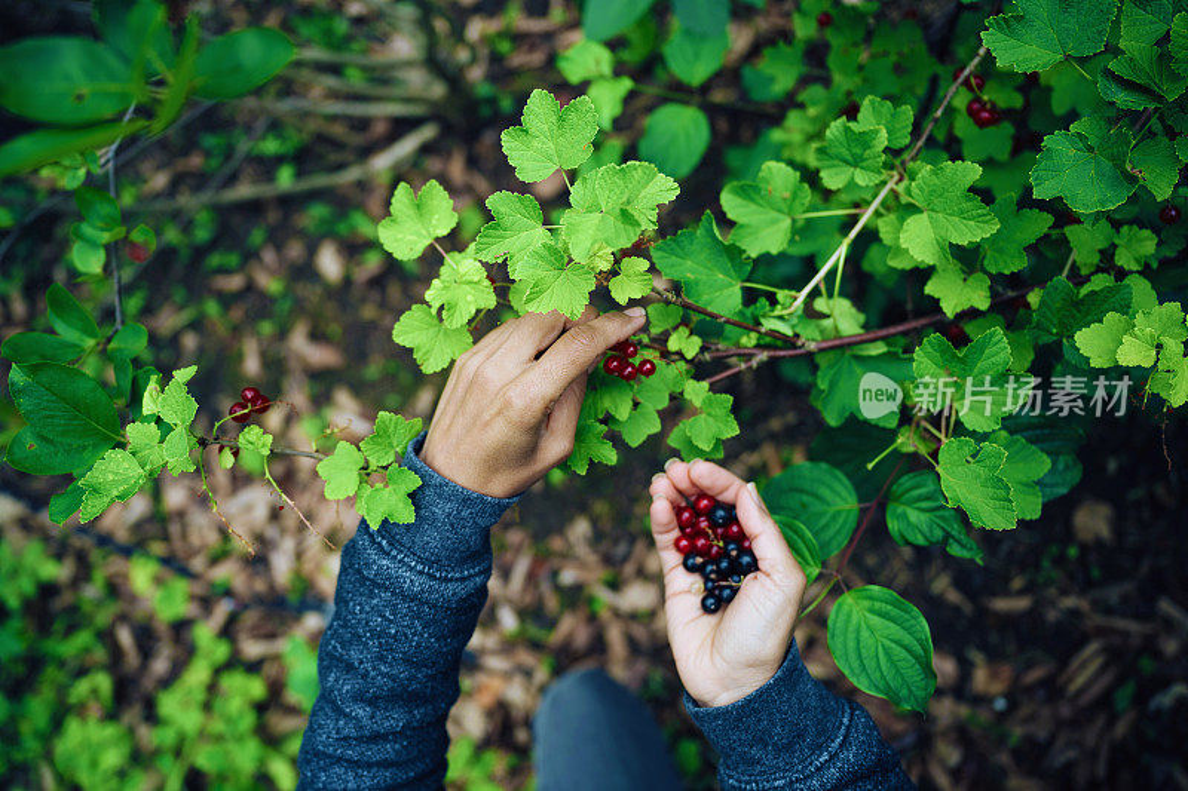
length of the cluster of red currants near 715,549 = 79 millimeters
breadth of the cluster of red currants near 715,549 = 49 millimeters
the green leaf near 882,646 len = 91 millimeters
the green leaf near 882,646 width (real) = 63 millimeters
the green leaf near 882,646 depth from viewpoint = 479 millimeters
